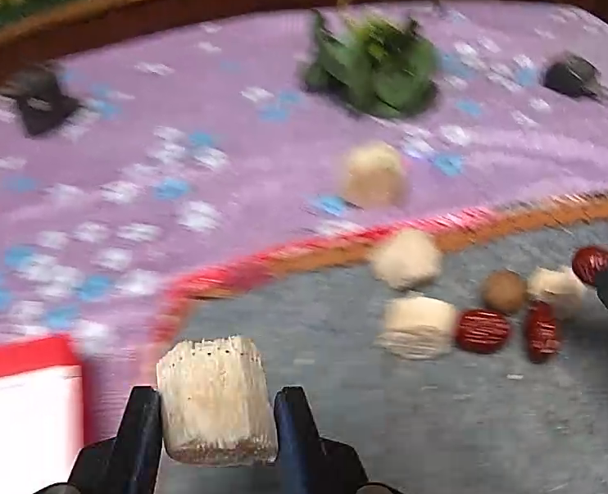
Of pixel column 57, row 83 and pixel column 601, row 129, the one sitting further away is pixel column 57, row 83.
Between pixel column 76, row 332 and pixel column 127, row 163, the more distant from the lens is pixel column 127, row 163.
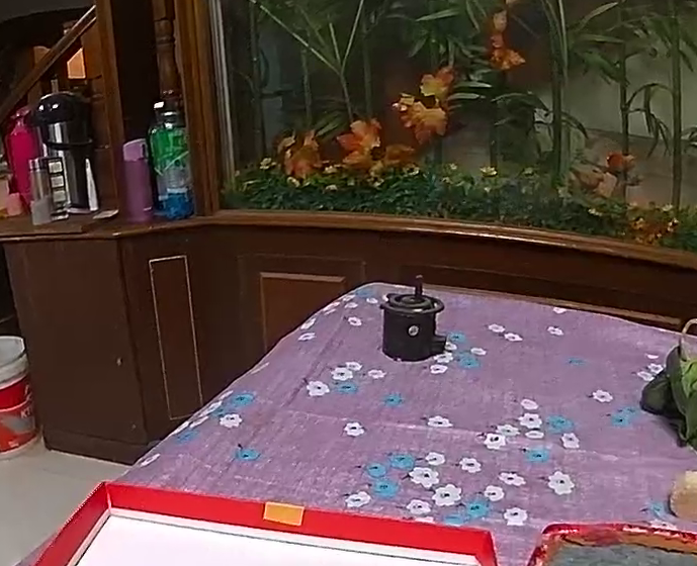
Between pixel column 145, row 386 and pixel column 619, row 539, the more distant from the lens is pixel column 145, row 386.
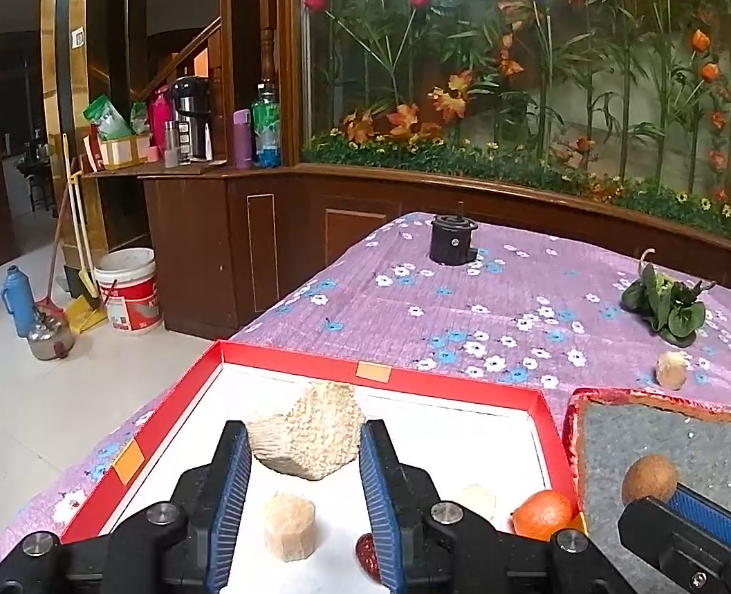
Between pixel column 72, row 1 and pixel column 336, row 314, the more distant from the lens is pixel column 72, row 1.
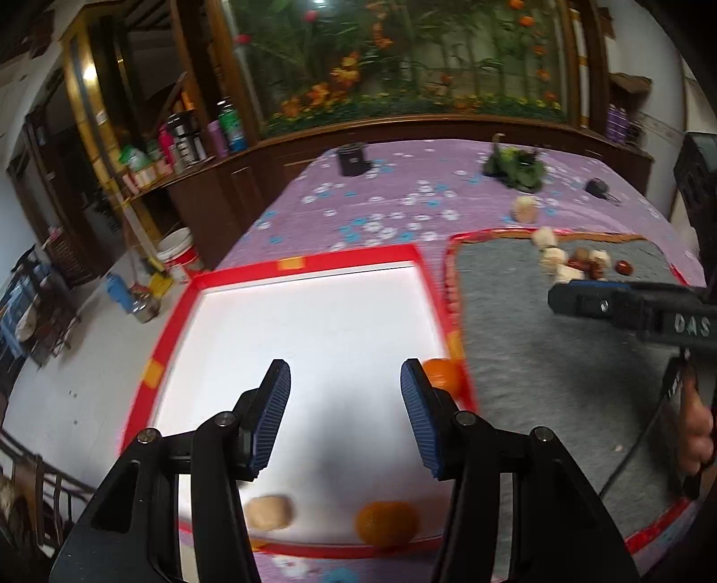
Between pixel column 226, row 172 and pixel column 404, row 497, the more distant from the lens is pixel column 226, row 172.
